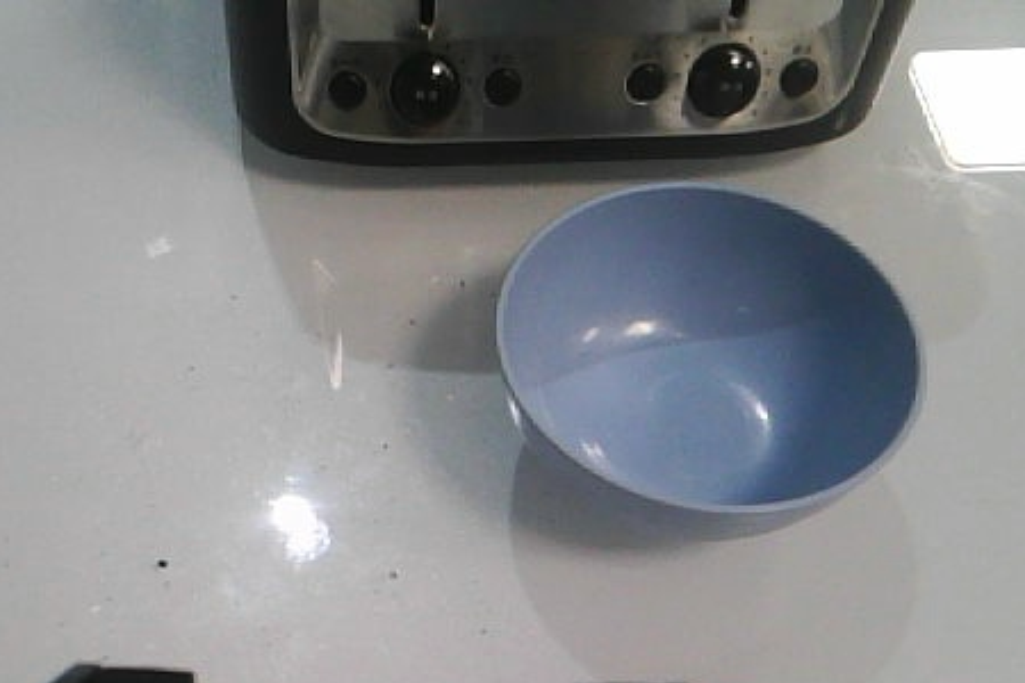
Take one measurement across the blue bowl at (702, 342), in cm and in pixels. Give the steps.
Real size ≈ 13.3 cm
Edges: (523, 250), (891, 450)
Size in pixels = √((891 − 523)² + (450 − 250)²) = 419 px
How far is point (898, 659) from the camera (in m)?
0.360
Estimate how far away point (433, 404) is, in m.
0.415
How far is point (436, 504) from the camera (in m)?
0.391
